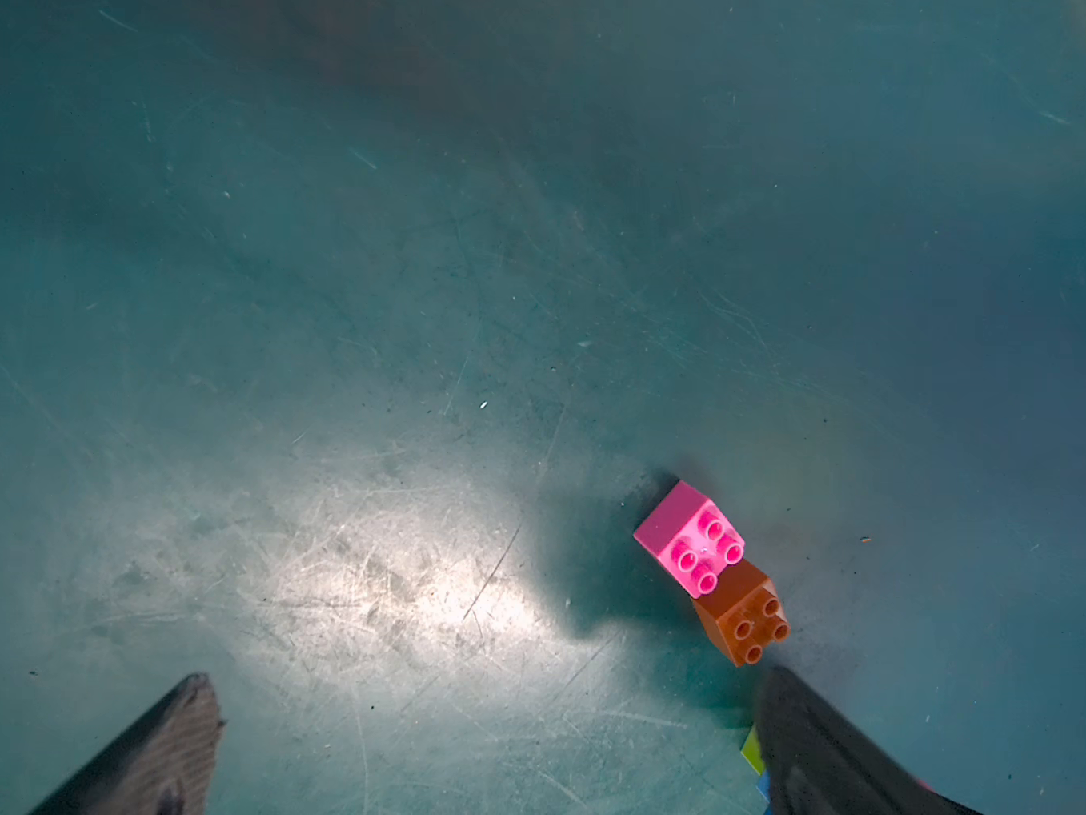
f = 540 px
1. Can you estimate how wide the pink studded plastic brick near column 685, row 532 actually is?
Approximately 3.7 centimeters
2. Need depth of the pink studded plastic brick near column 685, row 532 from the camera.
Approximately 21.7 centimeters
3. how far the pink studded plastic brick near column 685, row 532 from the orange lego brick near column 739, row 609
Approximately 5.0 centimeters
